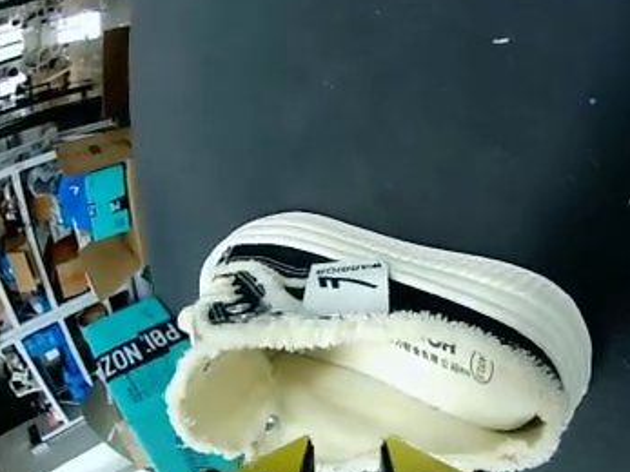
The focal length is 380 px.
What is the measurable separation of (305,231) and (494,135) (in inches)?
4.44

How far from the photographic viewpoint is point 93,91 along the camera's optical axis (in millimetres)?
2287

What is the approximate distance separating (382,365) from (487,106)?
0.13 meters

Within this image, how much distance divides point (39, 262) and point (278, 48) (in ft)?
9.09

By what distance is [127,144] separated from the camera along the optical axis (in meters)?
1.46

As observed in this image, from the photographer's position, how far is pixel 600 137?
10.4 centimetres

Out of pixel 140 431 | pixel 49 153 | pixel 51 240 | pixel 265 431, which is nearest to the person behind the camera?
pixel 265 431

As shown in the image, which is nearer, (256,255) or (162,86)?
(256,255)

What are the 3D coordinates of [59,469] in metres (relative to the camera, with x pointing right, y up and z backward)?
(-2.725, -2.234, -2.722)

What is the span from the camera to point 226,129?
289mm

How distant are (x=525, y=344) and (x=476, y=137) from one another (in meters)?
0.08

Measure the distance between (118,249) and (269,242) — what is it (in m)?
1.65

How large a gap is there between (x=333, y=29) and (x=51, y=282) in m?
3.04

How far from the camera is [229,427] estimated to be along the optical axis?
0.516 feet

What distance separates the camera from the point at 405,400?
0.551ft

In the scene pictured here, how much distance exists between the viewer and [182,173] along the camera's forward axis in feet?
1.25

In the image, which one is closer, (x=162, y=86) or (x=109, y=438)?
(x=162, y=86)

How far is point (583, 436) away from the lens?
0.13 meters

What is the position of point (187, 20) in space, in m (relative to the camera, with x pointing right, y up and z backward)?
(-0.116, 0.199, -0.294)

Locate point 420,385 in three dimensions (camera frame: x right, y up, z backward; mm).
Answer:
(49, -69, -163)

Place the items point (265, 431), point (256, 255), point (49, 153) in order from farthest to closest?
point (49, 153) > point (256, 255) > point (265, 431)

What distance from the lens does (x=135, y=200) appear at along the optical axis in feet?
4.58
